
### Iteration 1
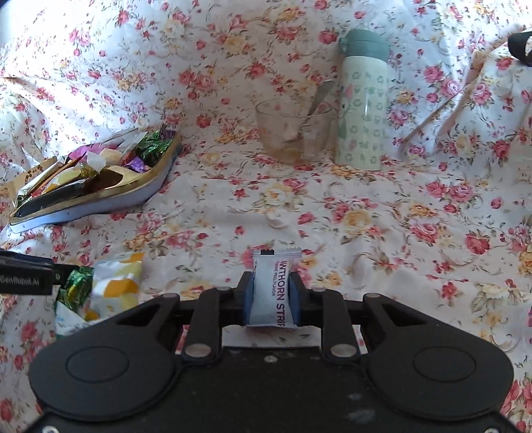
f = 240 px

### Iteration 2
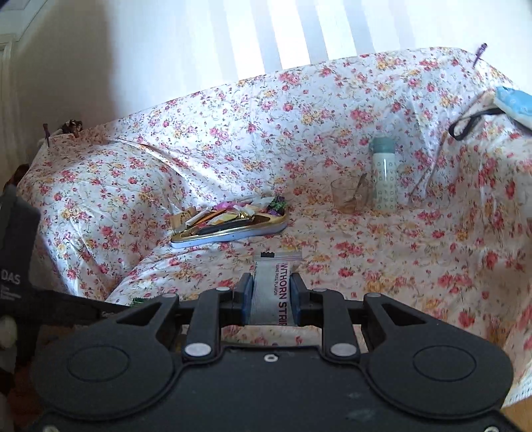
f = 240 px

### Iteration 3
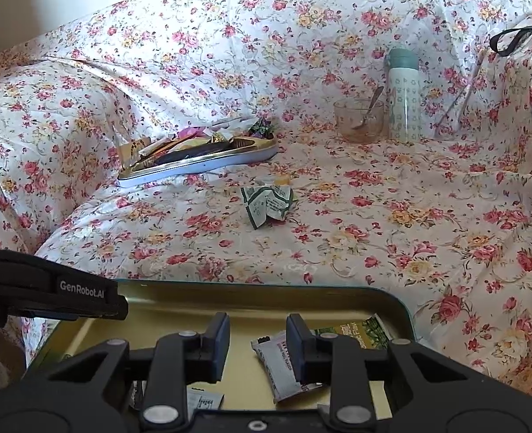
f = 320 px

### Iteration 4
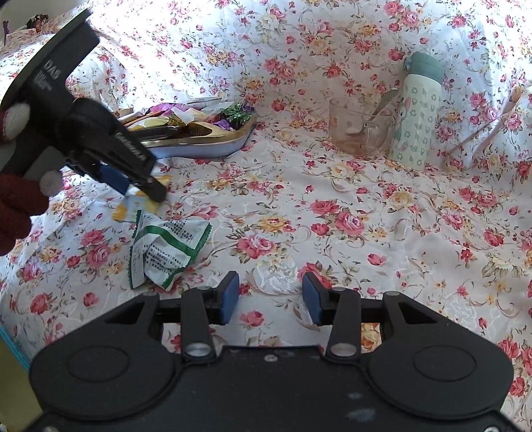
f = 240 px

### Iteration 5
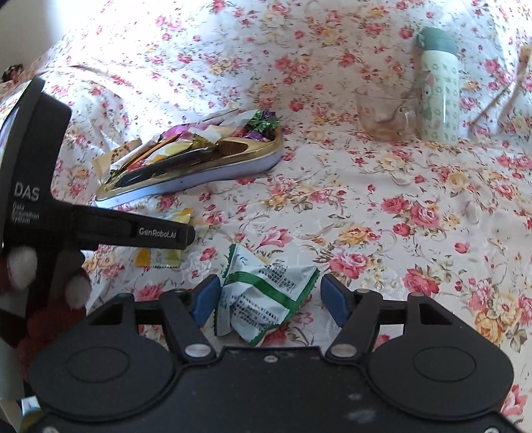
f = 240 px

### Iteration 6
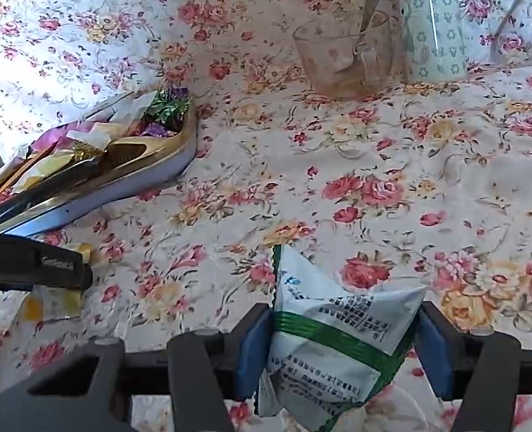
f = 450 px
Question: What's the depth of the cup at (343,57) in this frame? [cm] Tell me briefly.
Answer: It's roughly 42.9 cm from the lens.

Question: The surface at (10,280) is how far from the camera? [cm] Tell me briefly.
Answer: The depth is 20.7 cm.

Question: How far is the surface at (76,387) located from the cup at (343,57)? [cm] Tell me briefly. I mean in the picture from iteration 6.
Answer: About 41.4 cm, straight-line.

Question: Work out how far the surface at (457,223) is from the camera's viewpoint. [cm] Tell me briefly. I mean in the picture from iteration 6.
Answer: Roughly 24.9 cm from the viewpoint.

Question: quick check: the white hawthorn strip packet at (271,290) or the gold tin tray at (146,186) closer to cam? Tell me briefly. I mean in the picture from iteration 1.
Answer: The white hawthorn strip packet, by the look of it.

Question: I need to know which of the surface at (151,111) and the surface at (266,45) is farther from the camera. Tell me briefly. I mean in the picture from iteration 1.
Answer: The surface at (151,111).

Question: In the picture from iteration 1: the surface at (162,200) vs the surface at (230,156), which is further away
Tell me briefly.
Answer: The surface at (230,156) is the farther one.

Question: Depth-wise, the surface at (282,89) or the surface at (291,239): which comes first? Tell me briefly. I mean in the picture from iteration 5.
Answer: The surface at (291,239), I think.

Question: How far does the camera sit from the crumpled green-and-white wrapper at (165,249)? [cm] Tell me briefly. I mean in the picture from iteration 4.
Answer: Its depth is about 16.3 cm.

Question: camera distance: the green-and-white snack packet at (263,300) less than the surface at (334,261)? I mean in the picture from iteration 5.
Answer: Yes.

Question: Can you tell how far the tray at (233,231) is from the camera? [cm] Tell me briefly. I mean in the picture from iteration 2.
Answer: That's 56.6 cm.

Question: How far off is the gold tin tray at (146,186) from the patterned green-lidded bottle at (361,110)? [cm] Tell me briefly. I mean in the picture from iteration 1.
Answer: 27.1 cm or so.

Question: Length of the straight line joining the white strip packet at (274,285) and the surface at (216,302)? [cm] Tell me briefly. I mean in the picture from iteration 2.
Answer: About 4.6 cm.

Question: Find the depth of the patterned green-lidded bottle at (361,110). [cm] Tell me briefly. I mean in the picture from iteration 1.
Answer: Roughly 27.7 cm.

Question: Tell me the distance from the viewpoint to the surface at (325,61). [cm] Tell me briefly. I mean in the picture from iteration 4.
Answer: About 35.9 cm.

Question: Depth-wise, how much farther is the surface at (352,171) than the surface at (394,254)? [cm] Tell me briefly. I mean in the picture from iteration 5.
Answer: By about 9.7 cm.

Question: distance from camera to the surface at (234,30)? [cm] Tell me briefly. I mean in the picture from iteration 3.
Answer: That's 58.3 cm.

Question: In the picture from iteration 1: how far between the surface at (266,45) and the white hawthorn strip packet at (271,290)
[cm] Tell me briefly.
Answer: Estimated: 32.1 cm.

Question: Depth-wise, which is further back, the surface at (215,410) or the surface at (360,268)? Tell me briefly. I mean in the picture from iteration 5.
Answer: The surface at (360,268), I'd say.

